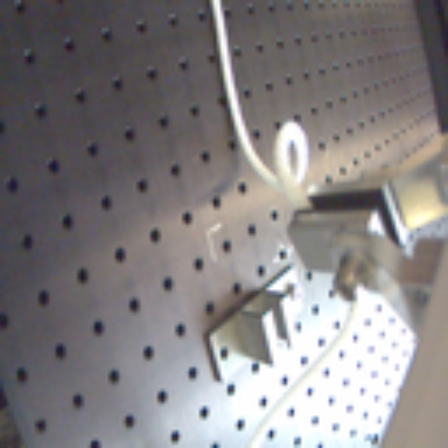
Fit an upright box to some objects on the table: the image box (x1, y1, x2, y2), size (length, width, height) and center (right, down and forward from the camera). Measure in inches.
gray metal bracket: [210, 266, 304, 382]; [3.4, 1.9, 1.1]; [1.4, 2.4, 10.3] in

